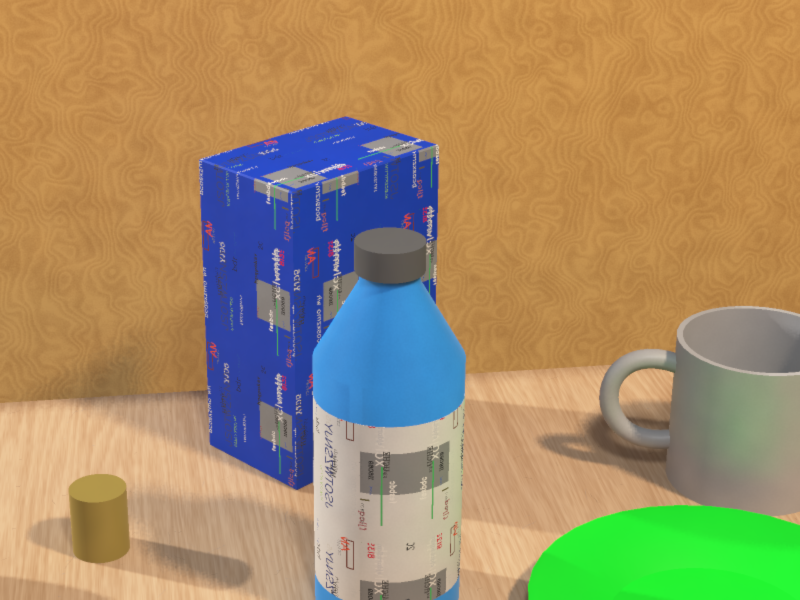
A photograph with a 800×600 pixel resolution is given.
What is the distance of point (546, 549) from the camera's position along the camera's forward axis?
78.5 cm

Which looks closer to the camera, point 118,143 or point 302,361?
point 302,361

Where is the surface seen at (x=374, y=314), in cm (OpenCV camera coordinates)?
(-1.1, 0.6, 70.5)

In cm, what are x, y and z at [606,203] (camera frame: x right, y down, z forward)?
(13.4, -6.3, 111.0)

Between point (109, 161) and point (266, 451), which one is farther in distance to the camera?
point (109, 161)

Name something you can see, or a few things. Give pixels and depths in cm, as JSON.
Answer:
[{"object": "box", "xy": [295, 270], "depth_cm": 81.7}, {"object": "mug", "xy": [725, 408], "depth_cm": 82.9}]

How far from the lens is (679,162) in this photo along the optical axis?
110.7 centimetres

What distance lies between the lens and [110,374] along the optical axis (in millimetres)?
1102

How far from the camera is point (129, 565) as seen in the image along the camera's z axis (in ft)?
2.623

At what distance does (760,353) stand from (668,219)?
240 mm

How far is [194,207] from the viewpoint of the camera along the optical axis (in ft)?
3.497

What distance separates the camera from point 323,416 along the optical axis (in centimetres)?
72.2

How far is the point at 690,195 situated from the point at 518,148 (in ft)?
0.402

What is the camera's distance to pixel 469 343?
3.723 feet

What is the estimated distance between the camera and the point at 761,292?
45.48 inches

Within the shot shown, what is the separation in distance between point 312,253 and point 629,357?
0.170 meters

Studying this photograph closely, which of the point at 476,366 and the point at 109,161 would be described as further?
the point at 476,366

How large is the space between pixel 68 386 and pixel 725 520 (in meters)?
0.469
